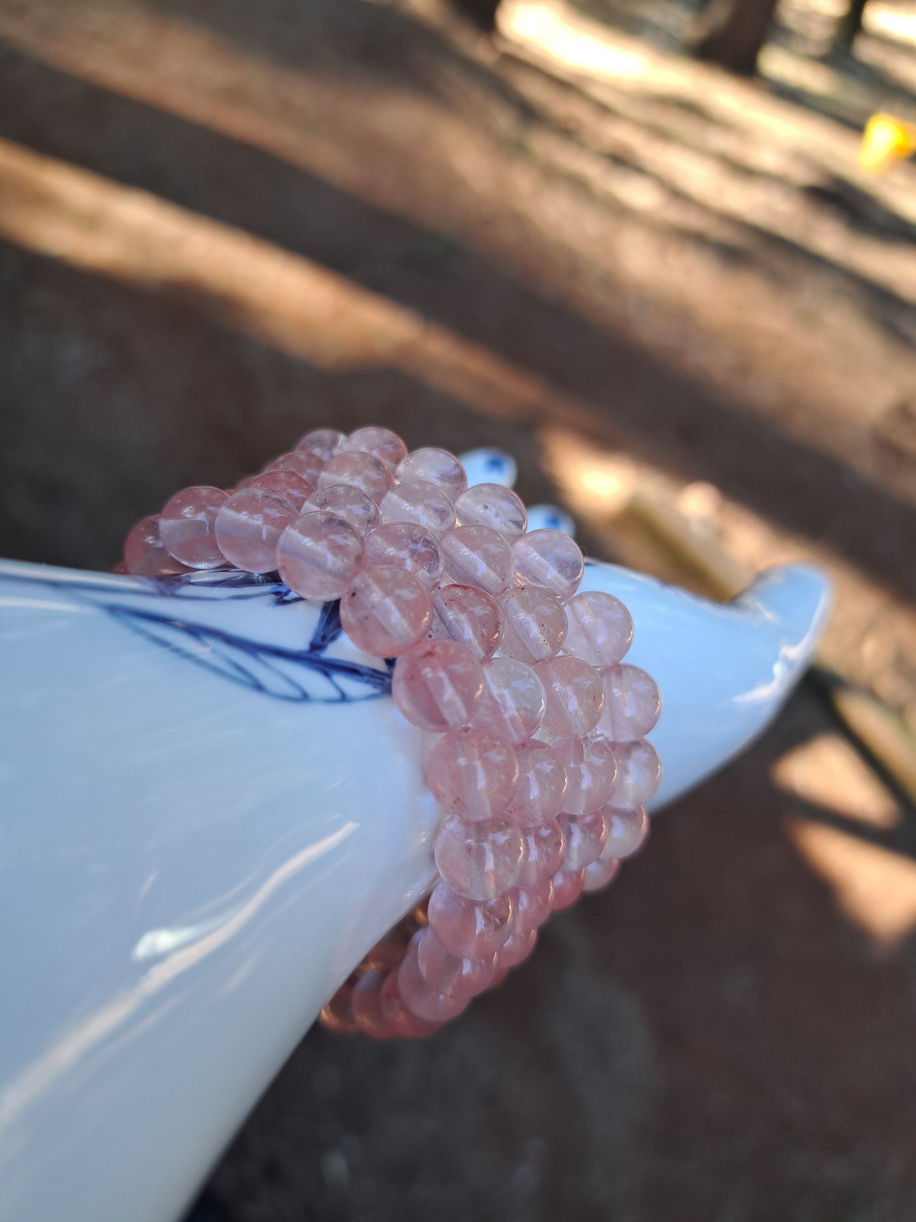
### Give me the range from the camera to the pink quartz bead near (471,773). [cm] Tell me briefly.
Its depth is about 11.1 centimeters.

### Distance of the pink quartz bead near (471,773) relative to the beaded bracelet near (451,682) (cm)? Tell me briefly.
Close to 0.8 centimeters.

